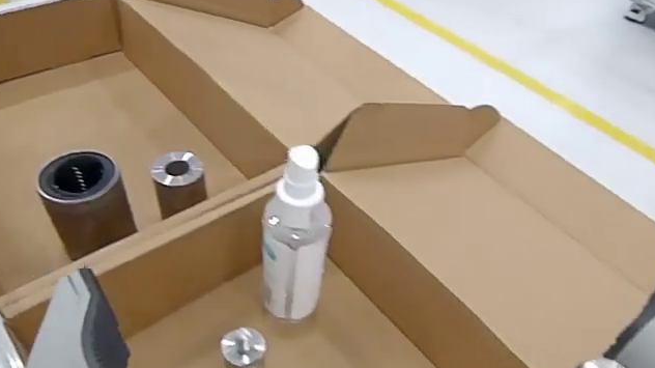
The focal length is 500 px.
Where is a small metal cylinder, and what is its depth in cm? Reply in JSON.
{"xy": [181, 181], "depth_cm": 36.3}
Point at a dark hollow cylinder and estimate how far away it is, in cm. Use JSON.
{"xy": [79, 198], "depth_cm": 30.5}
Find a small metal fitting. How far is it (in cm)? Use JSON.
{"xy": [246, 361], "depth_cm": 28.9}
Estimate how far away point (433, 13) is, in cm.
226.4
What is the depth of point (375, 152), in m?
0.399
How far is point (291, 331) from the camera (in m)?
0.355
